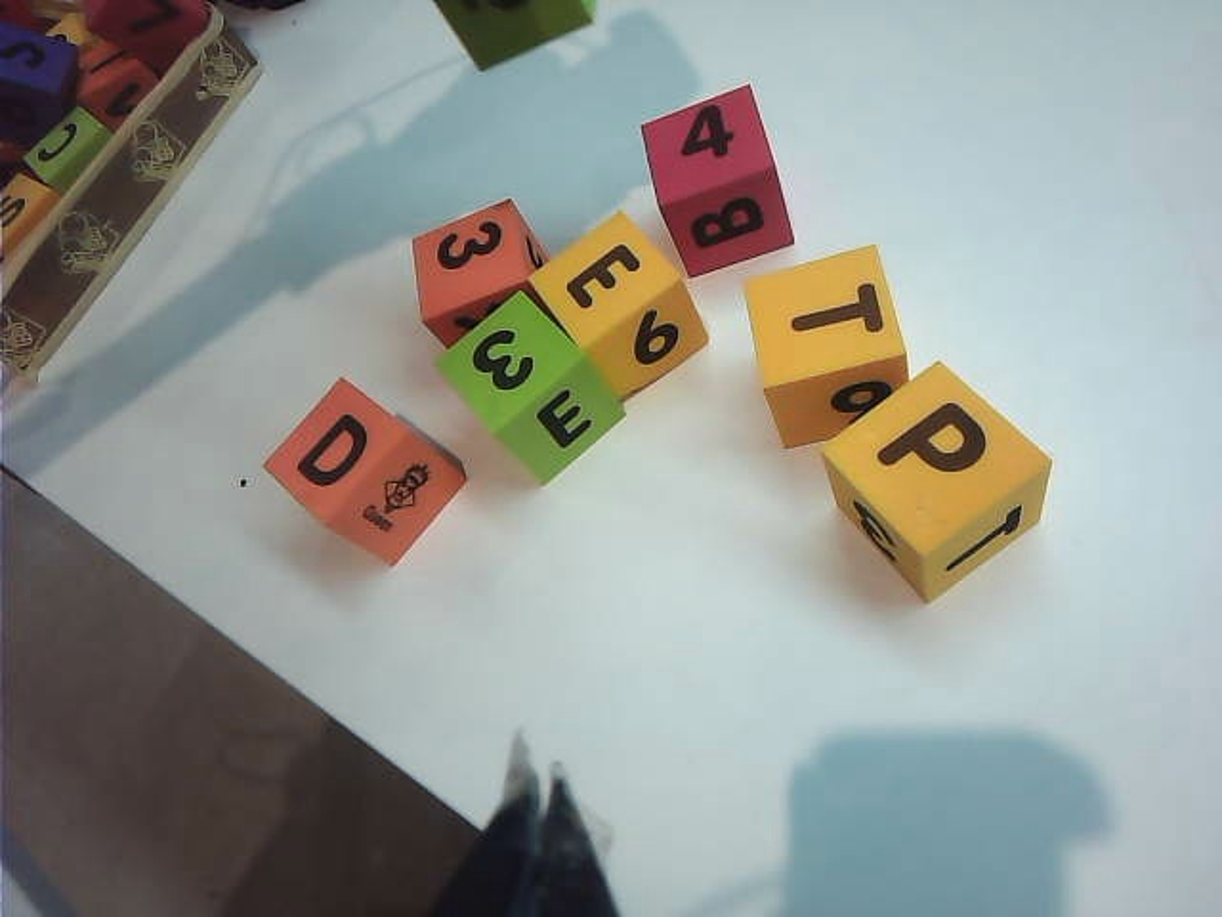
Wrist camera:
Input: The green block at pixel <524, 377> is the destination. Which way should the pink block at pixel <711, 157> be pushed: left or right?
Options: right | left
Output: left
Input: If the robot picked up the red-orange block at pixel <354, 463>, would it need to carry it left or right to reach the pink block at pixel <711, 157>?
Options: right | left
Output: right
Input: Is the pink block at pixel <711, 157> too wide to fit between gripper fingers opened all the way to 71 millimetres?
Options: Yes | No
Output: No
